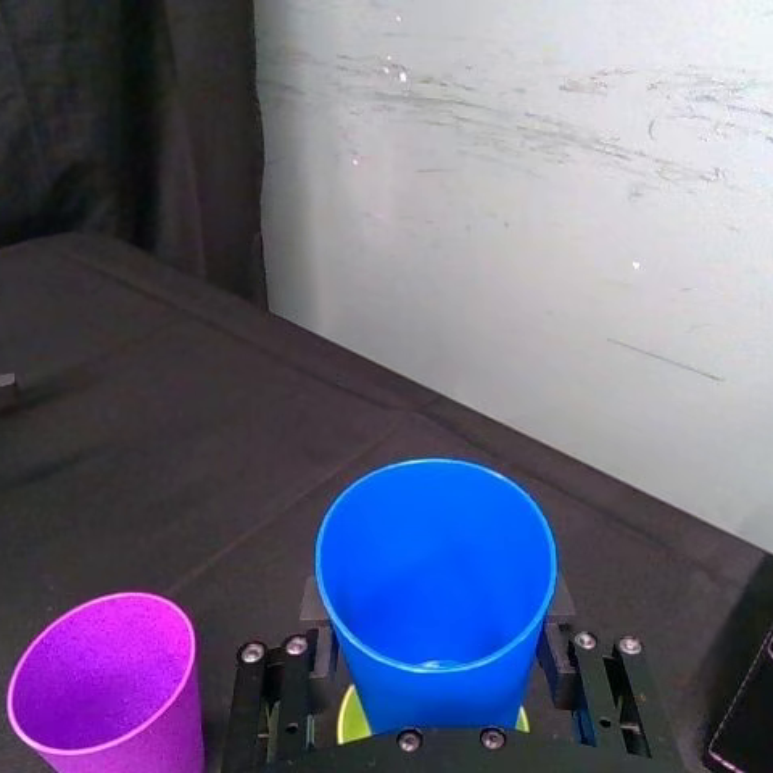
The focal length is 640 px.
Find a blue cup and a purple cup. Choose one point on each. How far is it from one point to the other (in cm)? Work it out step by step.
Blue cup: at (437, 588), depth: about 19.8 cm
Purple cup: at (108, 682), depth: about 27.0 cm
Difference across the image: about 15.0 cm
Depth difference = 27.0 - 19.8 = 7.2 cm
Distance = sqrt(difference across the image^2 + depth difference^2) = sqrt(15.0^2 + 7.2^2) = 16.6 cm
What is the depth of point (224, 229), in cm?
86.6
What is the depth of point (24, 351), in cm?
56.4
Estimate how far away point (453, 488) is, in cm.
18.0
